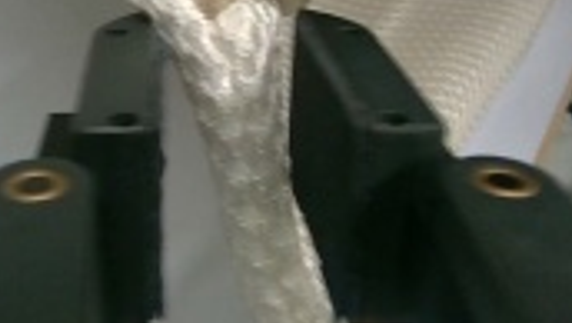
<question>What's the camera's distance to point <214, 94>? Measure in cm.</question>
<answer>9.8 centimetres.</answer>
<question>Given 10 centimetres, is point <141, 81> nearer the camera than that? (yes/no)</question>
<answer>Yes.</answer>
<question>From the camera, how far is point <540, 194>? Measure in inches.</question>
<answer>2.9 inches.</answer>
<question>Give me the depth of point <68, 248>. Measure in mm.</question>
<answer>62 millimetres.</answer>
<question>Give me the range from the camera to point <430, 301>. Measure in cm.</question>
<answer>7.5 centimetres.</answer>
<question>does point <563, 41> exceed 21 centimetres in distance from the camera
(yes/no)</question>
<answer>Yes.</answer>
